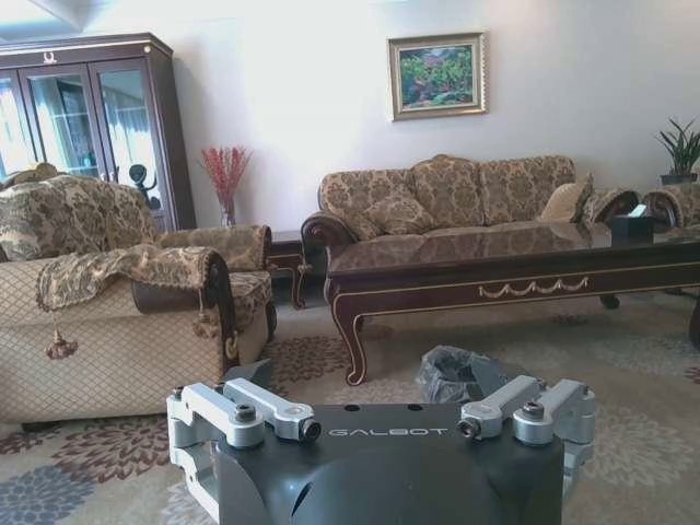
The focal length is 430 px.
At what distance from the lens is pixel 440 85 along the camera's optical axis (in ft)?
11.880

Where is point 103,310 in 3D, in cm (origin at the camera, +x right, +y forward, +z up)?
(-84.6, 145.9, -14.2)

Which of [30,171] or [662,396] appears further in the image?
[30,171]

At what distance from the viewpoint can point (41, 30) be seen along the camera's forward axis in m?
3.472

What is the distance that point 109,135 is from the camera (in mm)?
3324

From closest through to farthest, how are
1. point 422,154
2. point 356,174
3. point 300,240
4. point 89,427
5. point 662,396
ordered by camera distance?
point 662,396 → point 89,427 → point 300,240 → point 356,174 → point 422,154

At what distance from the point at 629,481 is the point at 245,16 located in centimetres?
389.4

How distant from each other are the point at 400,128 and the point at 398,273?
229.8 centimetres

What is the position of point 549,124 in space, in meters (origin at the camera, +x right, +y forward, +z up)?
(1.699, 3.693, 1.240)

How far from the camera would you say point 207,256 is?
1.453m

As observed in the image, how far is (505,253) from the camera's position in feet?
5.896

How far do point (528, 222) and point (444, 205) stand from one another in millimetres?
666

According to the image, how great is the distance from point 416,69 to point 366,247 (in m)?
1.988

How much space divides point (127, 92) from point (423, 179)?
94.16 inches

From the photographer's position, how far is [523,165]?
346.8 centimetres

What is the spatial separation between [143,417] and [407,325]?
4.881ft

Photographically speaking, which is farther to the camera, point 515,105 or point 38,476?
point 515,105

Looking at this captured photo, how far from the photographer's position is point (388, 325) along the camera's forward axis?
2621 mm

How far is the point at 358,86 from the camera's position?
3626 mm

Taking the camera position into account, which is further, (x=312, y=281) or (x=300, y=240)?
(x=312, y=281)

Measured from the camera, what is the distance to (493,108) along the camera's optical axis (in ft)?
12.037

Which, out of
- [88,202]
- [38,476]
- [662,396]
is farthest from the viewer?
[88,202]

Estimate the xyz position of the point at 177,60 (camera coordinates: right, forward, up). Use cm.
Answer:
(-145.5, 357.8, 173.4)
